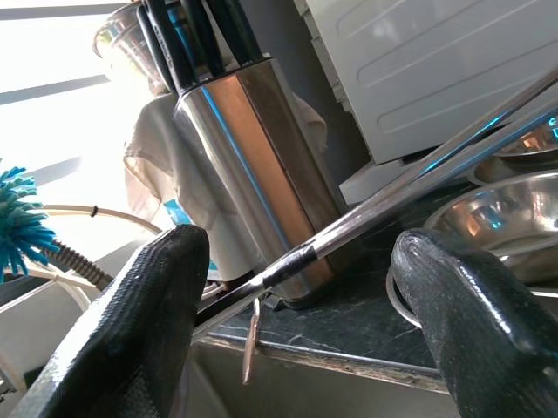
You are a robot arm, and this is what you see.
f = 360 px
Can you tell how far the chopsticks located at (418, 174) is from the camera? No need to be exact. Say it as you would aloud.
ten centimetres
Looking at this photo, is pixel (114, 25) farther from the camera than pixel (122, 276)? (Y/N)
Y
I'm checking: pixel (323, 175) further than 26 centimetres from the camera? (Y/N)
Y
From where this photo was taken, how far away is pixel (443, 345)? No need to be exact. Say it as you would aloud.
eight centimetres
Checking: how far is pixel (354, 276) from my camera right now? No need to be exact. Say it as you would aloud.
thirty-seven centimetres
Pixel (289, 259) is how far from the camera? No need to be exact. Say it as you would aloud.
eleven centimetres
